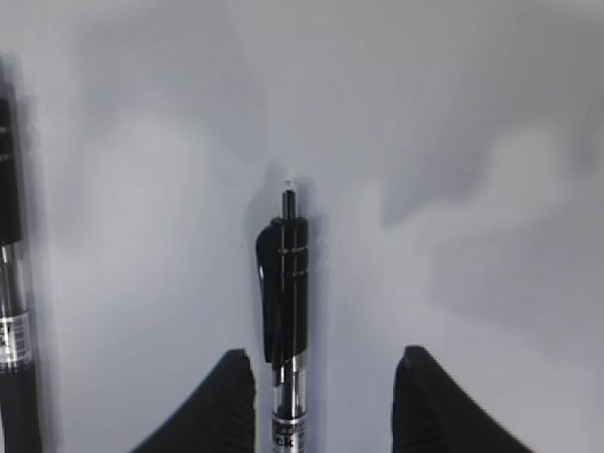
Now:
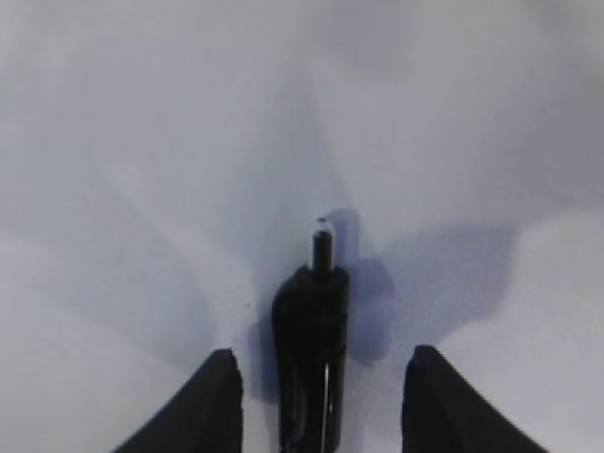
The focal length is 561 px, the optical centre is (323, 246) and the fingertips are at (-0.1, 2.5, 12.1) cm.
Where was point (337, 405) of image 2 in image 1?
[304, 316]
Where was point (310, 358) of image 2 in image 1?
[282, 278]
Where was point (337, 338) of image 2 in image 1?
[301, 265]
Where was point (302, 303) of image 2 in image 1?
[276, 238]
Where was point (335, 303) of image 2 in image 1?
[299, 240]
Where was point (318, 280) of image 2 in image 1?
[286, 223]
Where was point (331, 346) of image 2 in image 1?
[298, 271]
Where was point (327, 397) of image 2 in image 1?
[296, 308]
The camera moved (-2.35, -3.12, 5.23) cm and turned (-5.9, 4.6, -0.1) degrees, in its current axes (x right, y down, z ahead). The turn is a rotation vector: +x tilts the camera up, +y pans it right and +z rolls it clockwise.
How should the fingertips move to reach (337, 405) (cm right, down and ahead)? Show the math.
Same point in image 1: (304, 316)
Lens distortion: small
Without the rotation = (304, 316) rotated by (5.9, -4.6, 0.1) degrees = (259, 258)
Shift in y = 258 - 405 = -147 px
Pixels from centre = 258 - 246 = 12 px
Depth = (focal length * move down - pixels from centre * move ahead) / shift = (561 * (-3.12) - 12 * 5.23) / (-147) = (-1750.32 - 62.76) / (-147) = -1813.08 / (-147) = 12.3 cm
Right of the camera = (x - centre x) * depth / focal length = (337 - 323) * 12.3 / 561 = 0.3 cm
Down from the camera = (y - centre y) * depth / focal length = (405 - 246) * 12.3 / 561 = 3.5 cm
Offset = (right, down, depth) - fingertips = (0.3, 3.5, 12.3) - (-0.1, 2.5, 12.1) = (0.4, 1.0, 0.2) cm
Would the fingertips close on that exact spot? yes
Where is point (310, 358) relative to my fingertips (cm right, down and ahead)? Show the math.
Same point in image 1: (282, 278)
Lens distortion: small
Without the rotation = (282, 278) rotated by (5.9, -4.6, 0.1) degrees = (236, 220)
Shift in y = 220 - 358 = -138 px
Pixels from centre = 220 - 246 = -26 px
Depth = (focal length * move down - pixels from centre * move ahead) / shift = (561 * (-3.12) - (-26) * 5.23) / (-138) = (-1750.32 - (-135.98)) / (-138) = -1614.34 / (-138) = 11.7 cm
Right of the camera = (x - centre x) * depth / focal length = (310 - 323) * 11.7 / 561 = -0.3 cm
Down from the camera = (y - centre y) * depth / focal length = (358 - 246) * 11.7 / 561 = 2.3 cm
Offset = (right, down, depth) - fingertips = (-0.3, 2.3, 11.7) - (-0.1, 2.5, 12.1) = (-0.2, -0.2, -0.4) cm
Would the fingertips close on that exact spot? yes
